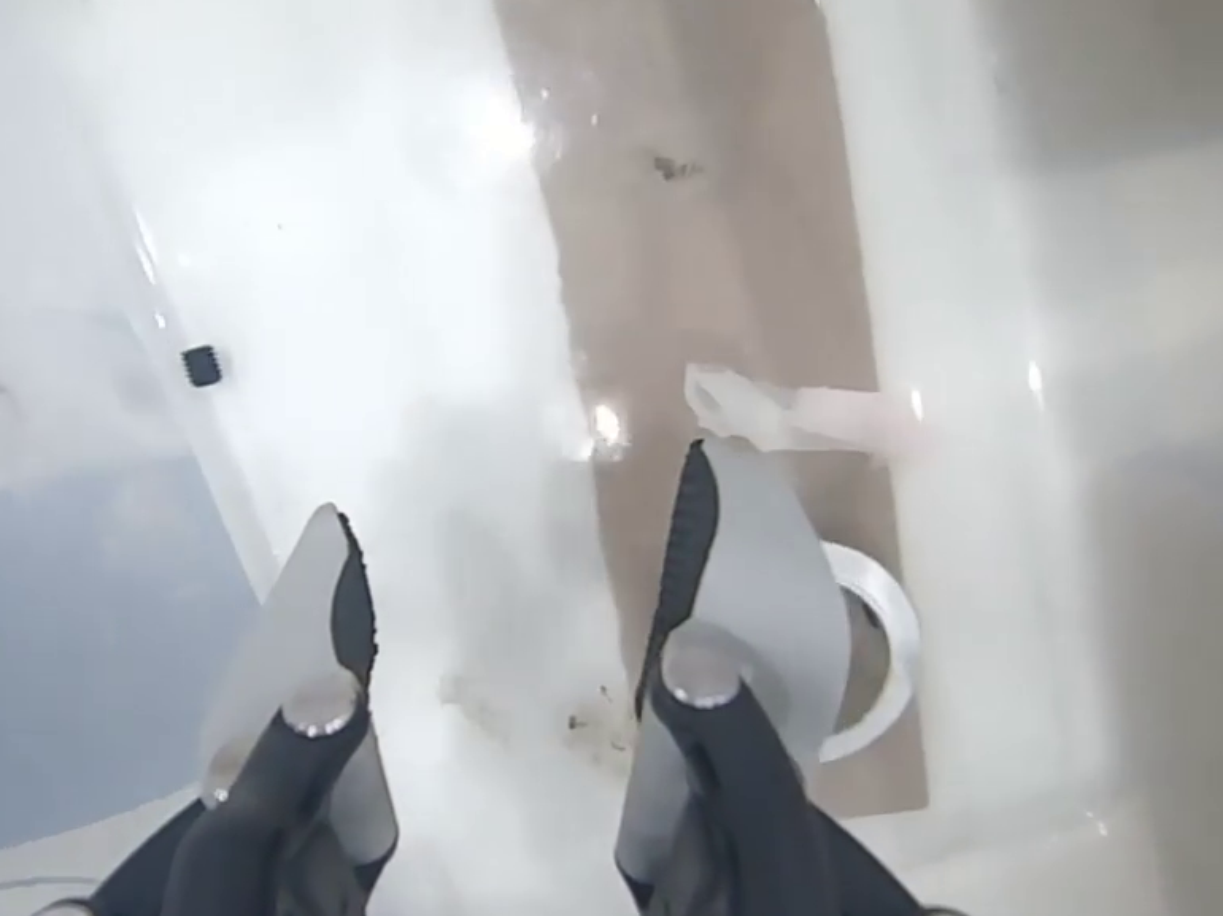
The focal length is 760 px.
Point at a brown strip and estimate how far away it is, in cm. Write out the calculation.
Position in the image: (677, 115)
Edge pixels: (556, 235), (847, 174)
Size in the image = √((847 − 556)² + (235 − 174)²) = 297 px
Actual size ≈ 5.6 cm
Depth = focal length × actual size / size in the image = 760 × 5.6 / 297 = 14.3 cm
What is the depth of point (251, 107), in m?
0.153
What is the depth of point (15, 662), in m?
0.199
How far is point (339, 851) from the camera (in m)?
0.082
